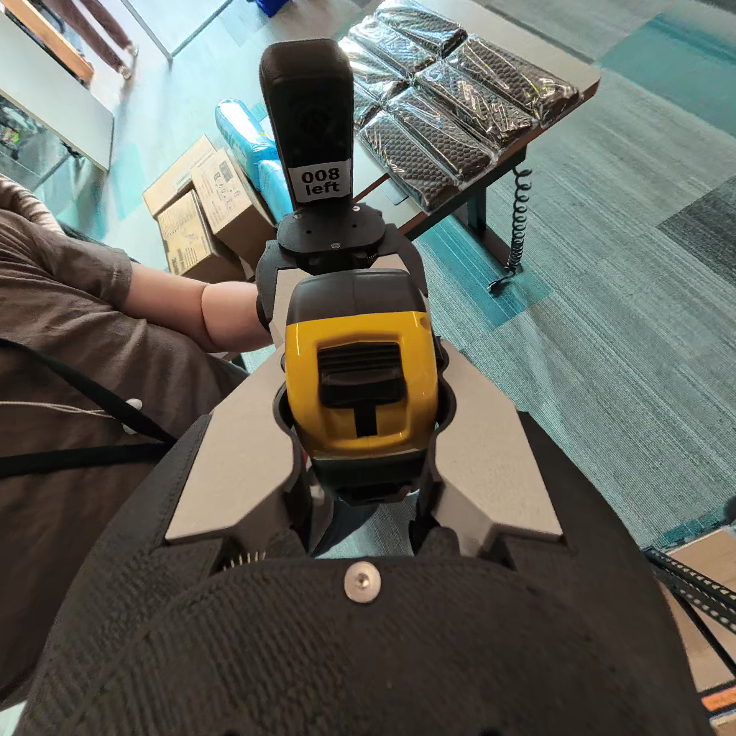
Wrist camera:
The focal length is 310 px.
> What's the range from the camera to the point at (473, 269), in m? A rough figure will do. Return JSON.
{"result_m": 1.5}
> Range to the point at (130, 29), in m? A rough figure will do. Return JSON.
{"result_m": 4.0}
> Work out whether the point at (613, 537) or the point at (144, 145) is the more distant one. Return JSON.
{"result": "point at (144, 145)"}
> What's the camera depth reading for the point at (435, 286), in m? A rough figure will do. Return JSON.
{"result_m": 1.6}
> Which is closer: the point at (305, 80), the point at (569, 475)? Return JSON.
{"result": "point at (569, 475)"}
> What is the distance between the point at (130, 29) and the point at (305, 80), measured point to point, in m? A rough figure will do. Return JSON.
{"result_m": 6.4}
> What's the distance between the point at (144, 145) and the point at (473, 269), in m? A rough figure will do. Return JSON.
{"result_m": 3.5}
